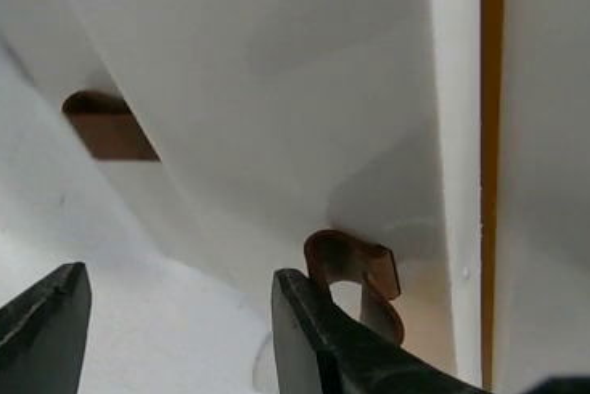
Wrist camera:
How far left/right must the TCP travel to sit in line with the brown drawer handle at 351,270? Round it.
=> right: 4 centimetres
